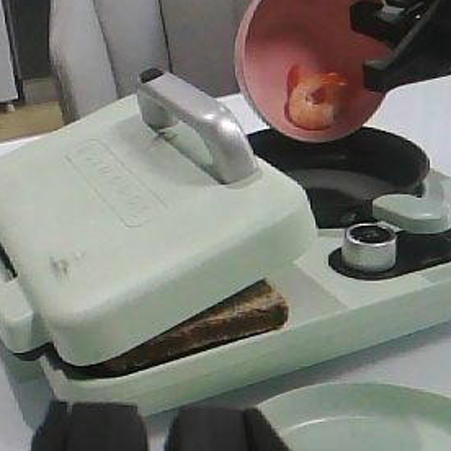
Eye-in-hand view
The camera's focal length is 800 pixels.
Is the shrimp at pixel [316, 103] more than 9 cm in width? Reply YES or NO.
NO

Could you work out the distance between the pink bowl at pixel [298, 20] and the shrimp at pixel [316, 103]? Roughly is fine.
around 7 cm

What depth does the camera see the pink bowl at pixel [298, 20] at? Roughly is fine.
around 64 cm

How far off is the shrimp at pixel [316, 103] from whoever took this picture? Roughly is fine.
around 64 cm

